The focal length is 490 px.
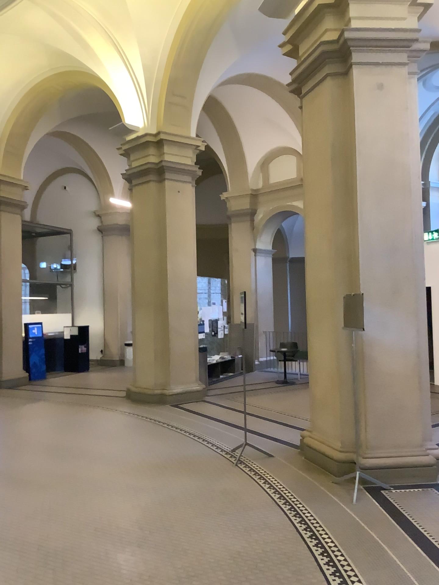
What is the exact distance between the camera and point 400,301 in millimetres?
4617

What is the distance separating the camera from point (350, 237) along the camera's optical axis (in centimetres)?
470

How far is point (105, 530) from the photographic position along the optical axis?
3549 mm

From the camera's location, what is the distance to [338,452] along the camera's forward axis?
475cm

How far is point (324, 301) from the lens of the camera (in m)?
4.93

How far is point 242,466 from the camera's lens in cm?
489

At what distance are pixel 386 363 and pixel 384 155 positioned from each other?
199 cm

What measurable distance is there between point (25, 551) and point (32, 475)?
1503 millimetres

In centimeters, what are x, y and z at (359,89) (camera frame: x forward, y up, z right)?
(470, 190, 136)

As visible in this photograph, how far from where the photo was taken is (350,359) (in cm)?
464

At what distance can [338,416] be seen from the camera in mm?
4812

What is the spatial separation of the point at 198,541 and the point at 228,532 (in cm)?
24

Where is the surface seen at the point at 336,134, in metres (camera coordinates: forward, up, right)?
(4.86, 1.51, 1.17)

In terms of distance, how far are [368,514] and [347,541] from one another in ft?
1.57

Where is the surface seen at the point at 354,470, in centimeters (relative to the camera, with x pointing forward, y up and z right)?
(445, -169, 124)

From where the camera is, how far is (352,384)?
15.2 feet
